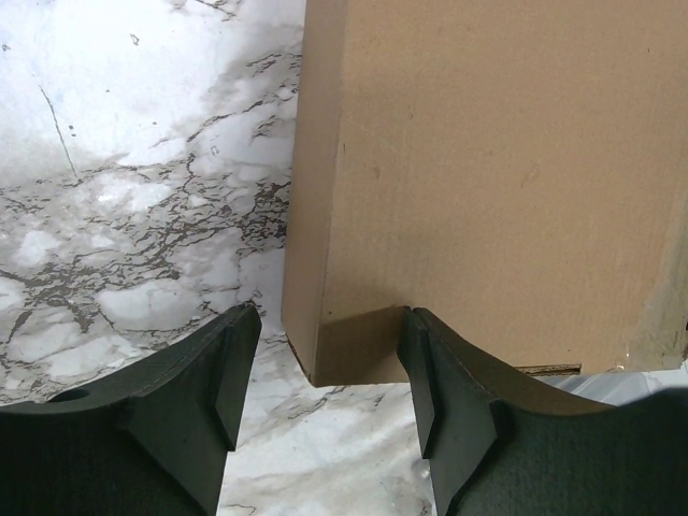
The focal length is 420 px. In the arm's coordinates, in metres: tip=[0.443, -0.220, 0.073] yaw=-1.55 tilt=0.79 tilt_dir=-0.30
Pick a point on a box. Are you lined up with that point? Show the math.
Box: pixel (490, 153)
Going straight down, the gripper lands at: (328, 316)
Gap right in the picture ≈ 0.057 m
Gap up in the picture ≈ 0.057 m
Picture right, in the arm's axes = (cos(yaw), sin(yaw)) = (cos(-1.55), sin(-1.55)) = (0.021, -1.000)
Picture up, in the arm's axes = (-sin(yaw), cos(yaw)) = (1.000, 0.021)
Move = gap right · picture right + gap up · picture up = 0.057 · (0.021, -1.000) + 0.057 · (1.000, 0.021) = (0.058, -0.056) m
New position = tip + move = (0.443, -0.220) + (0.058, -0.056) = (0.501, -0.276) m
Distance to move = √(0.058² + (-0.056)²) = 0.081 m
Lined up (within 0.02 m)? 0.081 ≥ 0.02, so no
